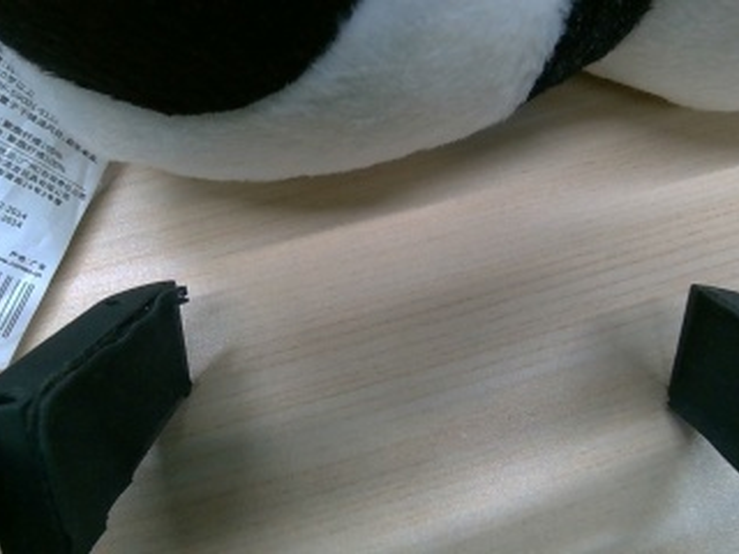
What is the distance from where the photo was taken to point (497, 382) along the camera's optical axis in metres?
0.101

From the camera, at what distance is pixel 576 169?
0.120 m

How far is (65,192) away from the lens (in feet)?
0.350

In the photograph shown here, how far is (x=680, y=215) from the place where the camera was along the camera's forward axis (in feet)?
0.375

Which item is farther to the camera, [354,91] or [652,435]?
[652,435]

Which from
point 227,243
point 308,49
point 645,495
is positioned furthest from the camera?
point 227,243

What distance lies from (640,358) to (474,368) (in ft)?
0.115

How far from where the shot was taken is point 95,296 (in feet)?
0.357

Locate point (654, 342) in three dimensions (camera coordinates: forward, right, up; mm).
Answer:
(103, 60, -14)

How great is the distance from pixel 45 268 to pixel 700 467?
13.6cm

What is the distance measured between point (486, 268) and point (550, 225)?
0.019 metres

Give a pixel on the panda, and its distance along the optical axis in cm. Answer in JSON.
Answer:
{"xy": [379, 79], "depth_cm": 6.0}

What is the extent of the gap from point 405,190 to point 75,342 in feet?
0.250

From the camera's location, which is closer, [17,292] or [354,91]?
[354,91]

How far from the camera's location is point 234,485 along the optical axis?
94 mm

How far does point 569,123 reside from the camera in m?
0.126

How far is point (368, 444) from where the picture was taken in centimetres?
9.6

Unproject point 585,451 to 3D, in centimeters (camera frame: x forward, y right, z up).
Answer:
(9.5, 4.2, -3.4)
